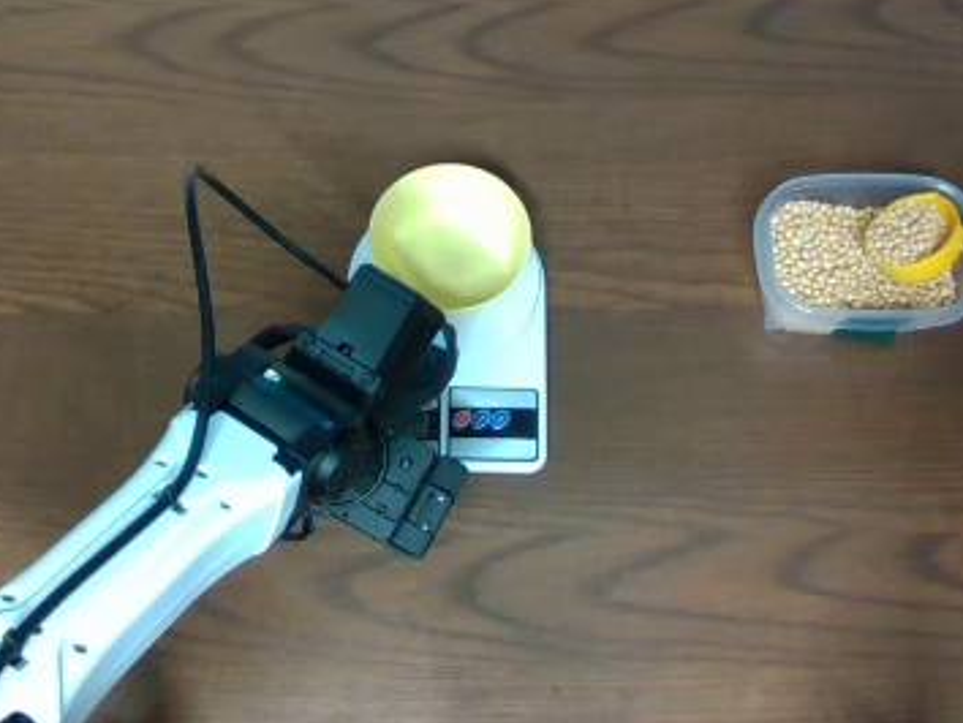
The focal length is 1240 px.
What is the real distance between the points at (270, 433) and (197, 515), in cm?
6.0
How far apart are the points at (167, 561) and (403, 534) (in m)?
0.281
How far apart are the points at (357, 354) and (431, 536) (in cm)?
16.8
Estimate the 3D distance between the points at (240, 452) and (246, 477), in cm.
1.4
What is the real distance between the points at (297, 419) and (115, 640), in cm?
14.3
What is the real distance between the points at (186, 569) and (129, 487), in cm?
4.4
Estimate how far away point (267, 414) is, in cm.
57.0
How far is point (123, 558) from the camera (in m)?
0.492
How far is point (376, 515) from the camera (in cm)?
74.5
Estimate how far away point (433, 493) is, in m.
0.761
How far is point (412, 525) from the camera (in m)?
0.760
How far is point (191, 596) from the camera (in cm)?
53.5
